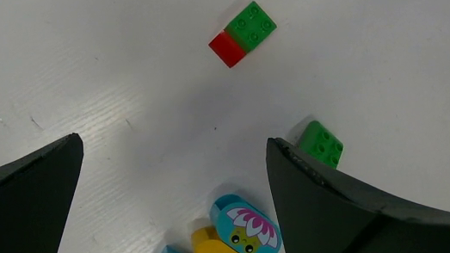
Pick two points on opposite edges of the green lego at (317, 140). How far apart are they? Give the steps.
Real size ≈ 3.7 cm
Edges: (303, 132), (340, 154)
Size in pixels = √((340 - 303)² + (154 - 132)²) = 43 px
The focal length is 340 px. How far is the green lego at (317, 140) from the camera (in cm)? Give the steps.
Depth = focal length × real size / size in pixels = 340 × 3.7 / 43 = 29.3 cm
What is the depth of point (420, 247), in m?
0.050
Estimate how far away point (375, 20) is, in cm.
34.4
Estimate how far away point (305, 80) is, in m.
0.334
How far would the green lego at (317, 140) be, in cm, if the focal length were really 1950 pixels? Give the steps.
Depth = focal length × real size / size in pixels = 1950 × 3.7 / 43 = 167.8 cm
